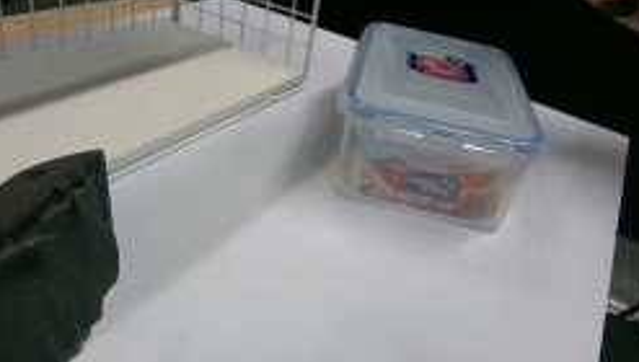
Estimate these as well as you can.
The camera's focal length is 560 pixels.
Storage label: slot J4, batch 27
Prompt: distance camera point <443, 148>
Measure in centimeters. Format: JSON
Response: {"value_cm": 32.2}

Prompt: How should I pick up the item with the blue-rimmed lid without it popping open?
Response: Hold it by the base

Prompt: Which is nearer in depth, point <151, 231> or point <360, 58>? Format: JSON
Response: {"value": "point <151, 231>"}

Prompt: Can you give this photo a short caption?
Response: Tabletop with items on white

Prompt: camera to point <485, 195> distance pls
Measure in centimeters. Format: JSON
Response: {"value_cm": 34.1}

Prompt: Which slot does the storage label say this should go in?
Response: Slot J4

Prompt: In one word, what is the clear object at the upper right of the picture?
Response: Container

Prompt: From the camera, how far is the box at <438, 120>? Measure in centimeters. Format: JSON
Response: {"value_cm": 32.3}

